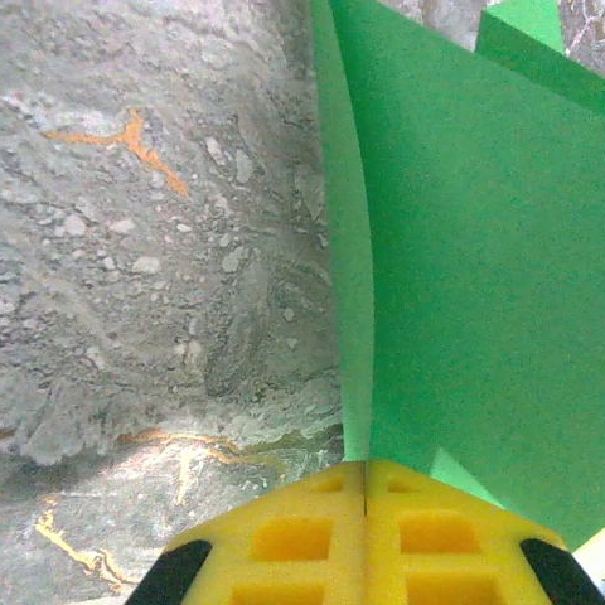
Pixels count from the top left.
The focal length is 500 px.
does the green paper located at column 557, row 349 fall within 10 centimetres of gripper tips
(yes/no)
yes
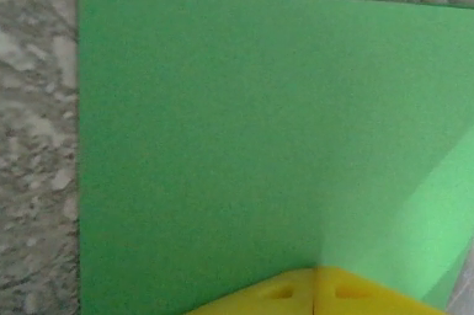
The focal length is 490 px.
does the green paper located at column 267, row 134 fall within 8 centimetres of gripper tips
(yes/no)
yes
